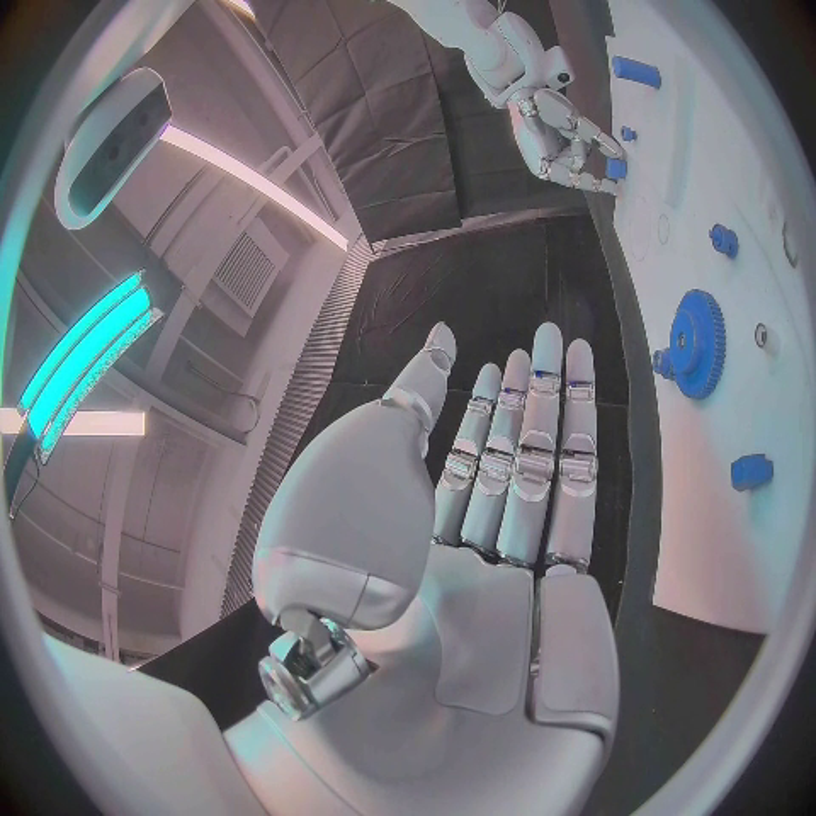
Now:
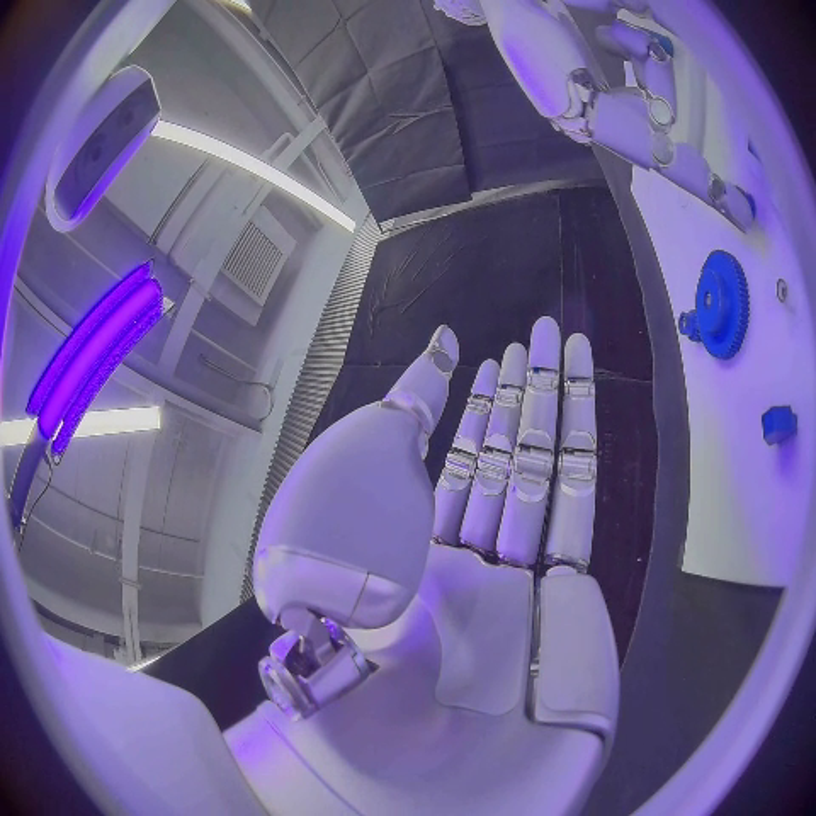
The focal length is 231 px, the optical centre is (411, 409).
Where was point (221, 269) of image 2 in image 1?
[213, 277]
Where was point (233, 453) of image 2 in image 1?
[217, 464]
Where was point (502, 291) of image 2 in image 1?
[488, 317]
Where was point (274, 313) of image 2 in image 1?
[264, 326]
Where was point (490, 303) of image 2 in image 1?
[476, 328]
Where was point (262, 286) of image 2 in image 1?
[253, 297]
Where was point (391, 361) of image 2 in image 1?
[378, 381]
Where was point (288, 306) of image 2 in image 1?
[277, 320]
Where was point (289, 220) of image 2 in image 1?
[283, 233]
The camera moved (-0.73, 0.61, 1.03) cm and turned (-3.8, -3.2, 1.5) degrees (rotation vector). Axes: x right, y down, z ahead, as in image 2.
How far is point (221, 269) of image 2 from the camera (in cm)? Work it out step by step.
Match in image 1: (213, 277)
Lens distortion: too large to triangulate
Depth by eye: about 141.2 cm
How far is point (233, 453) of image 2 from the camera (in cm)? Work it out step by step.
Match in image 1: (217, 464)
Lens distortion: too large to triangulate
Depth by eye: about 166.2 cm
